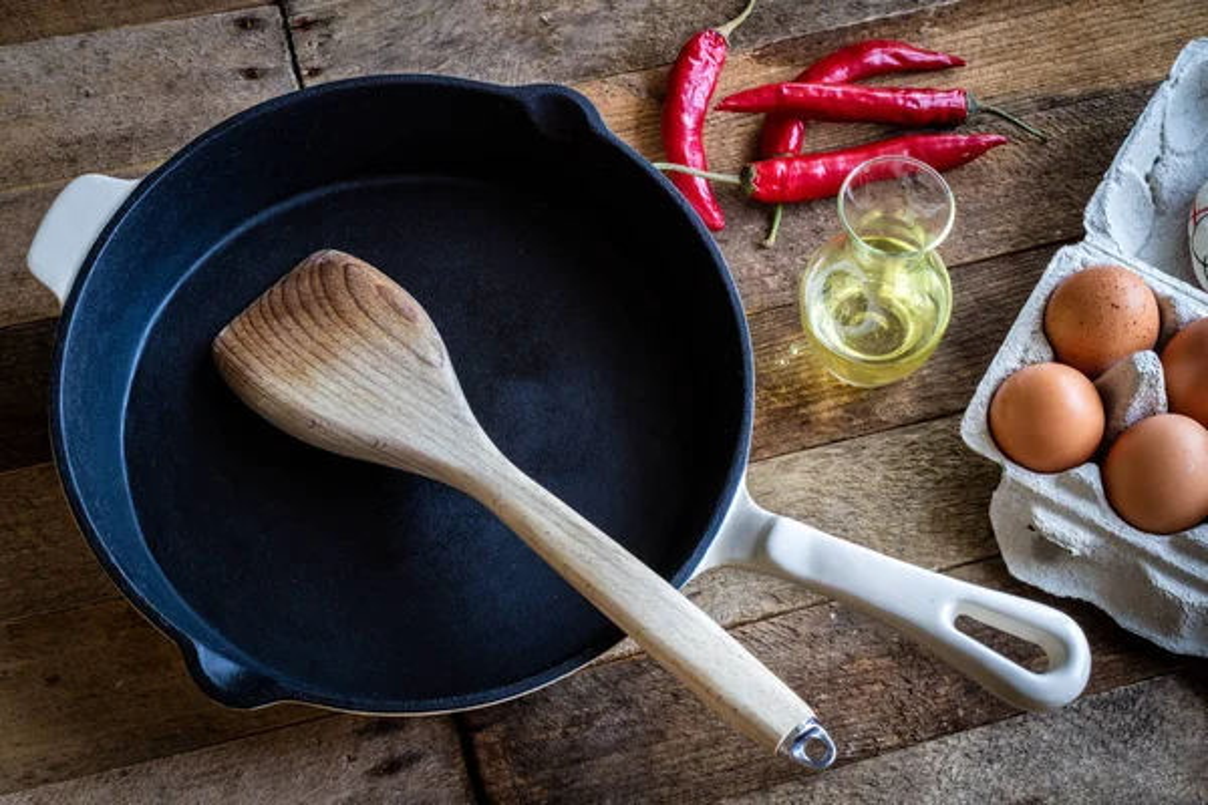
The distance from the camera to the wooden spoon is 68 cm.
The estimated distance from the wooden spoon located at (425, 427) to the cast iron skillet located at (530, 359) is 8 cm.
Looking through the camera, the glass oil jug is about 77 cm away.
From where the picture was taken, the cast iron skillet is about 74 cm away.
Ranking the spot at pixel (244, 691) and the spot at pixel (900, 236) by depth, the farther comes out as the spot at pixel (900, 236).
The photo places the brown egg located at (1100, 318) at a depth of 72 cm.
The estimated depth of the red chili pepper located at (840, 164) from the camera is 80 cm.
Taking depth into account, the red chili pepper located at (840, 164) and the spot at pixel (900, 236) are 4 cm apart.
